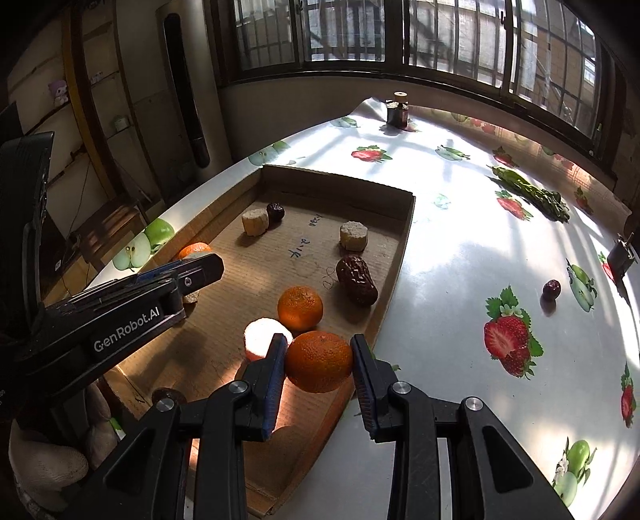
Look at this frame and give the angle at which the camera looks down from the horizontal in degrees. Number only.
47
